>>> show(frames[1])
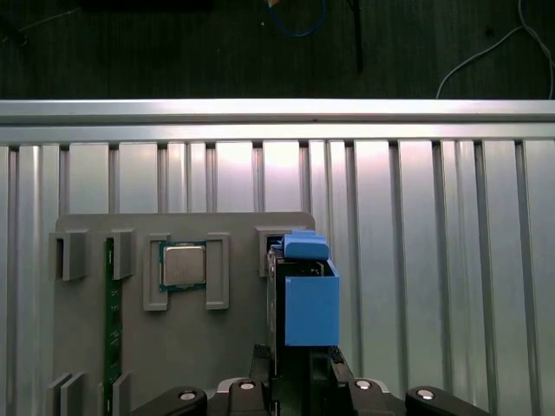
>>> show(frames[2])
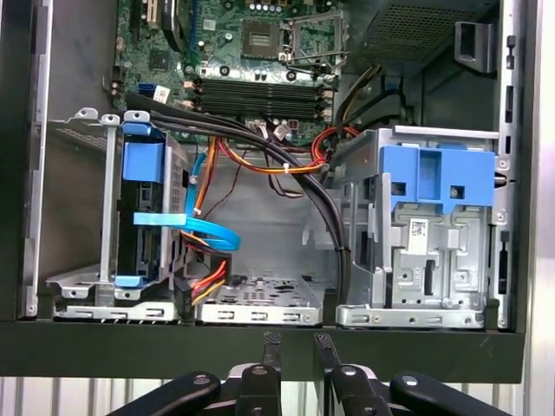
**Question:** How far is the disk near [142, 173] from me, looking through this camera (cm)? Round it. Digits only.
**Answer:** 23

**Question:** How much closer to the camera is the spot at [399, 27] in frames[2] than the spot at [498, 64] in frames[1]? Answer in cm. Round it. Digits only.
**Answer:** 91

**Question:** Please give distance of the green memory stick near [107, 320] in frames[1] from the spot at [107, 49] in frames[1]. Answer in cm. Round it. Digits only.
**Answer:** 112

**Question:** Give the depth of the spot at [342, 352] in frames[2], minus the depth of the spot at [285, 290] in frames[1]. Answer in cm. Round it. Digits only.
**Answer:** 11

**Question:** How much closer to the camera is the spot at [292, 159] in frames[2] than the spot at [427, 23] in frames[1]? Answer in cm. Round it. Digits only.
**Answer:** 89

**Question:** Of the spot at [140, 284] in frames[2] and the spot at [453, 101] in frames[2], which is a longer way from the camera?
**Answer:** spot at [453, 101] in frames[2]

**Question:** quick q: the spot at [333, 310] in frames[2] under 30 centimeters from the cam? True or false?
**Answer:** true

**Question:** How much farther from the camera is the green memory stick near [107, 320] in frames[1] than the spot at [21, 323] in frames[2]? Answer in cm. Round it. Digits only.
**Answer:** 3

